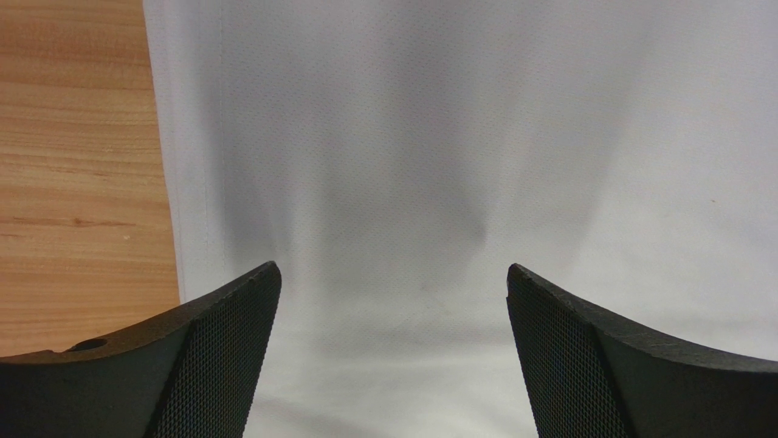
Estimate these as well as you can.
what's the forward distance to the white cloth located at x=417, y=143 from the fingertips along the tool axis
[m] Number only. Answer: 0.033
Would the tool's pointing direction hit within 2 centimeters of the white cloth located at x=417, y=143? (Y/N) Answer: N.
